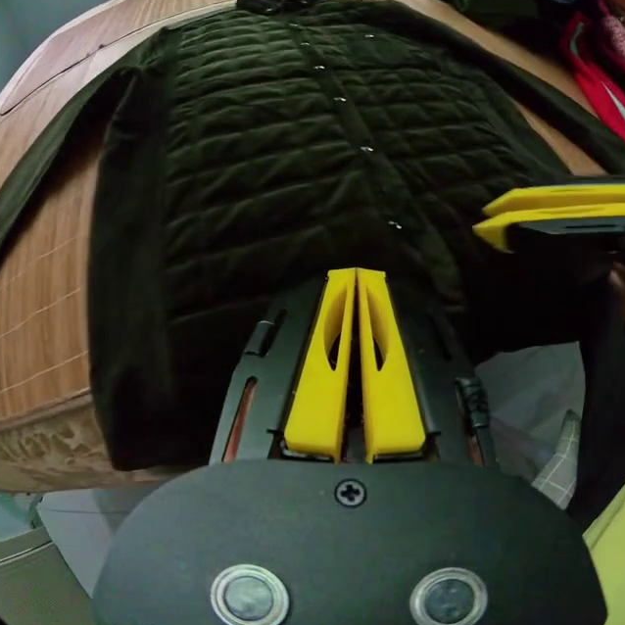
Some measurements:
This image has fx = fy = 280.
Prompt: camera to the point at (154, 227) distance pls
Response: 219 millimeters

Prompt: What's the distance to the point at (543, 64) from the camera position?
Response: 335 millimeters

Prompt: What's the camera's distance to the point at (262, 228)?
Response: 217 millimeters

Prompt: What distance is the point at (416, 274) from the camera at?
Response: 208 millimeters

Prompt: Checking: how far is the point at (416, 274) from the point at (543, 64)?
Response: 767 millimeters

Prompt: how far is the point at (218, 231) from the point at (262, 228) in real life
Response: 37 millimeters

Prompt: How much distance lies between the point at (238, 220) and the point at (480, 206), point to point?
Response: 226 millimeters

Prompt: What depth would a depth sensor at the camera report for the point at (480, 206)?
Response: 219 millimeters

